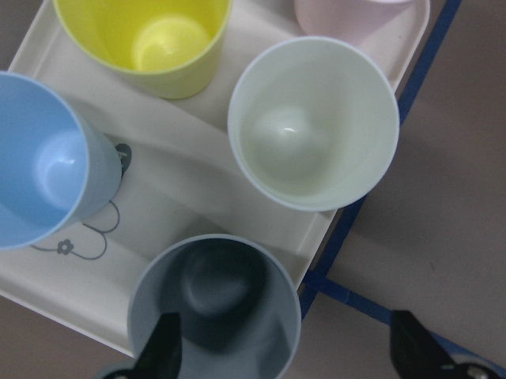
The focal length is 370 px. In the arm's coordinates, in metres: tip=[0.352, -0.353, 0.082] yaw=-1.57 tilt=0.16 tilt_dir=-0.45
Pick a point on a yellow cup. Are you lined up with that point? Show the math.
Yellow cup: pixel (162, 43)
Where the gripper would land: (268, 287)
Offset right in the picture ~ -0.065 m
Offset up in the picture ~ 0.156 m
Picture right, in the arm's axes = (cos(yaw), sin(yaw)) = (cos(-1.57), sin(-1.57)) = (0.001, -1.000)
Picture up, in the arm's axes = (-sin(yaw), cos(yaw)) = (1.000, 0.001)
Move = offset right * picture right + offset up * picture up = -0.065 * (0.001, -1.000) + 0.156 * (1.000, 0.001) = (0.156, 0.065) m
New position = tip + move = (0.352, -0.353) + (0.156, 0.065) = (0.508, -0.288) m
Distance to move = sqrt(0.156**2 + 0.065**2) = 0.169 m
Lined up (within 0.02 m)? 0.169 >= 0.02, so no
